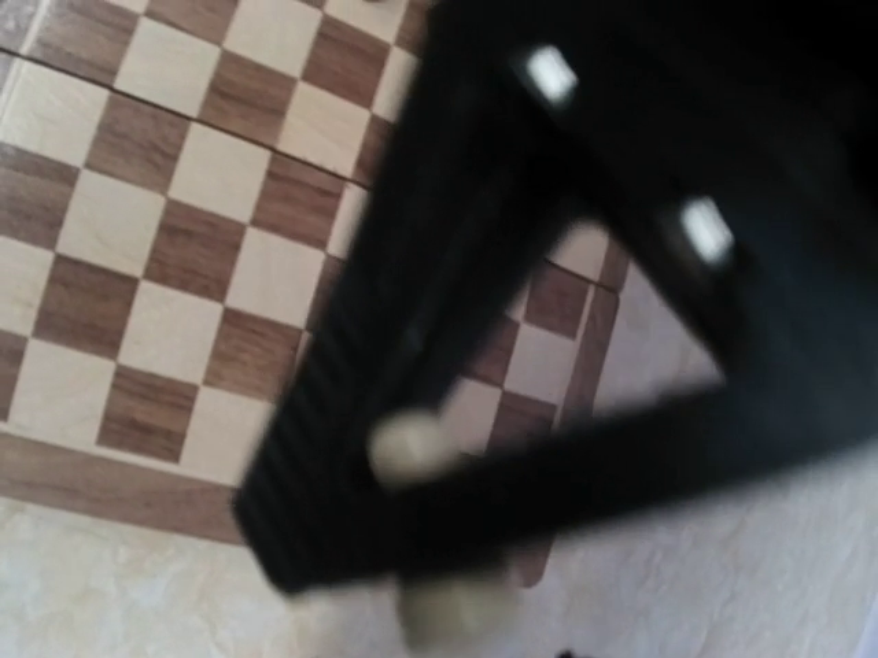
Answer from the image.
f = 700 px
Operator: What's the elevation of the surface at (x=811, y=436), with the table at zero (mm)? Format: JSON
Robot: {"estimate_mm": 223}
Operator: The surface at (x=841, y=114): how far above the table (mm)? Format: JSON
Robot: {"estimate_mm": 223}
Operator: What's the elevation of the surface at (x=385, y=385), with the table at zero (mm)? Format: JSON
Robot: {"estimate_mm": 175}
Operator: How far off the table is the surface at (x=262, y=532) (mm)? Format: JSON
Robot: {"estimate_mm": 170}
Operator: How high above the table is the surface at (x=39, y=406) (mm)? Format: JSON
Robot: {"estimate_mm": 0}
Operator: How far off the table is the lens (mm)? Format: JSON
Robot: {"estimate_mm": 251}
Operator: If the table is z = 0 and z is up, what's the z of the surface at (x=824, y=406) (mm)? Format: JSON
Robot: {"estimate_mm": 223}
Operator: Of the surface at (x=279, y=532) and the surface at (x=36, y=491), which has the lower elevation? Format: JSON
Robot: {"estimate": "surface at (x=36, y=491)"}
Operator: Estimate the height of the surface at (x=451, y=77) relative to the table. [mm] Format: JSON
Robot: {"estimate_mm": 189}
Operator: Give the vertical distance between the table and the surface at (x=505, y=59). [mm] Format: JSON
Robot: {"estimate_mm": 195}
